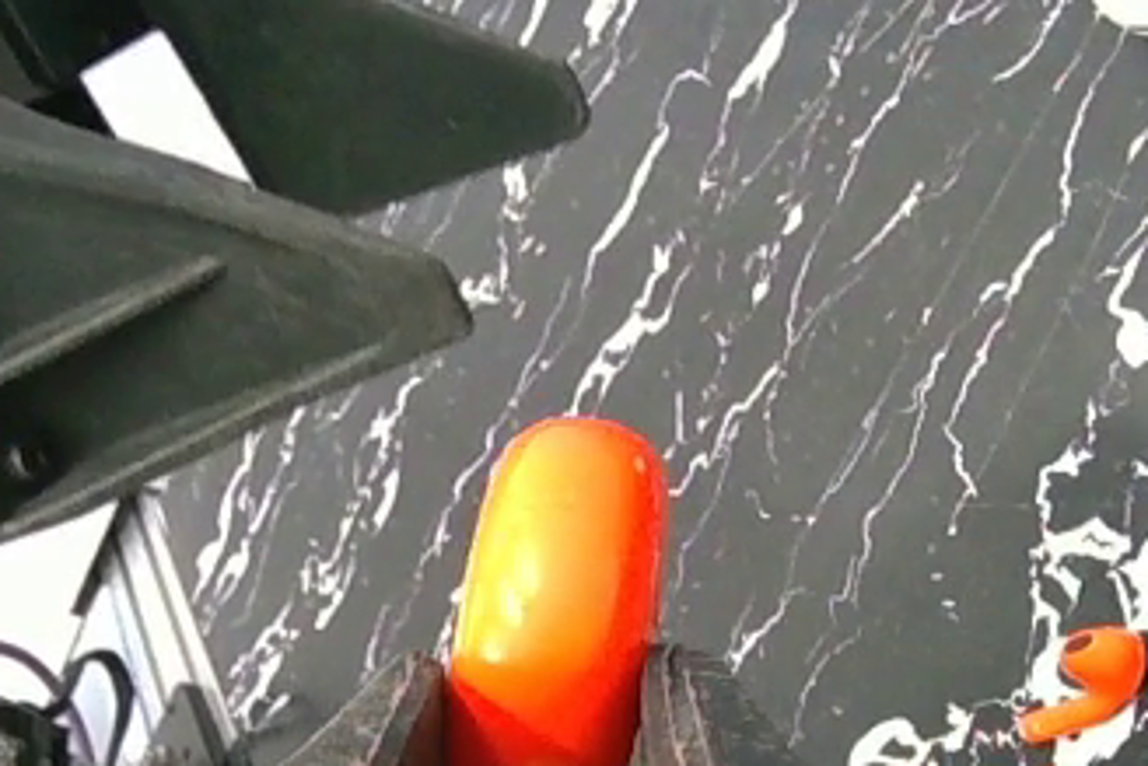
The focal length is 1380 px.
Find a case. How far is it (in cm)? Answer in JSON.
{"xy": [554, 582], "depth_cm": 13.6}
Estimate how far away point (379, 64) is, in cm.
27.6
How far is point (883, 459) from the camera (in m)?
0.341
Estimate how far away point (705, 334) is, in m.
0.416
